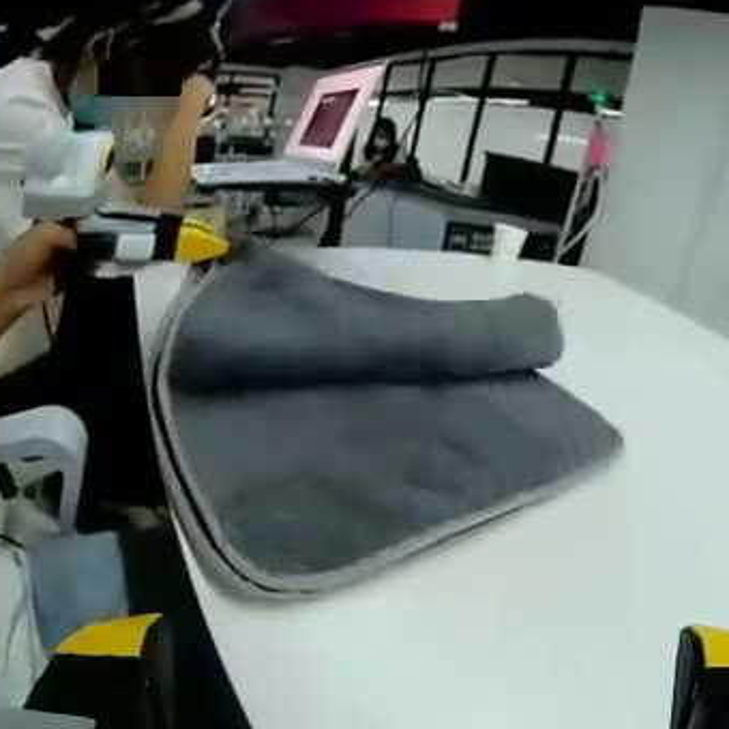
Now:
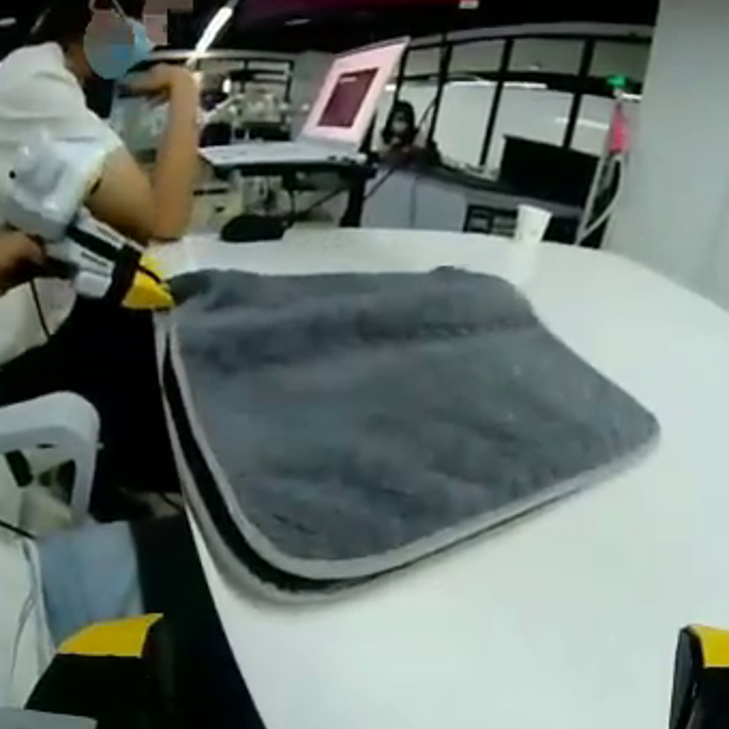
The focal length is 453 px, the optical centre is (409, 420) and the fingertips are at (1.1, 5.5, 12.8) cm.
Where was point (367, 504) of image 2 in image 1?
[340, 514]
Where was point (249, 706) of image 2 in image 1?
[235, 706]
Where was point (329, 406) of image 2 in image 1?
[305, 420]
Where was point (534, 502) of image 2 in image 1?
[499, 511]
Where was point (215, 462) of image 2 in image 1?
[197, 473]
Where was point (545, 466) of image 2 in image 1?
[509, 477]
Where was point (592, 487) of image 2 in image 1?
[557, 497]
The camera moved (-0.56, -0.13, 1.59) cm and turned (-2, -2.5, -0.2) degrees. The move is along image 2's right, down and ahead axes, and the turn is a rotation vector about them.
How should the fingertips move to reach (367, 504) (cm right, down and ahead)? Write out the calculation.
Match in image 1: (340, 514)
Lens distortion: small
Without the rotation = (340, 514) rotated by (2, 2.5, 0.2) degrees = (360, 497)
Shift in x = 360 - 367 = -7 px, too small to triangulate
Depth by eye ≈ 21.7 cm
Right of the camera = (x - centre x) · depth / focal length = (367 - 409) · 21.7 / 453 = -2.0 cm
Down from the camera = (y - centre y) · depth / focal length = (504 - 420) · 21.7 / 453 = 4.0 cm
From the fingertips = (right, down, depth) - fingertips = (-2.0, 4.0, 21.7) - (1.1, 5.5, 12.8) = (-3.1, -1.5, 8.9) cm
If I closed now, would that point be between the fingertips? no
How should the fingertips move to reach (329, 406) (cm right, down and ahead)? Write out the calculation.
Match in image 1: (305, 420)
Lens distortion: small
Without the rotation = (305, 420) rotated by (2, 2.5, 0.2) degrees = (326, 404)
Shift in x = 326 - 329 = -3 px, too small to triangulate
Depth by eye ≈ 28.1 cm
Right of the camera = (x - centre x) · depth / focal length = (329 - 409) · 28.1 / 453 = -5.0 cm
Down from the camera = (y - centre y) · depth / focal length = (406 - 420) · 28.1 / 453 = -0.9 cm
From the fingertips = (right, down, depth) - fingertips = (-5.0, -0.9, 28.1) - (1.1, 5.5, 12.8) = (-6.1, -6.4, 15.3) cm
If I closed now, would that point be between the fingertips? no
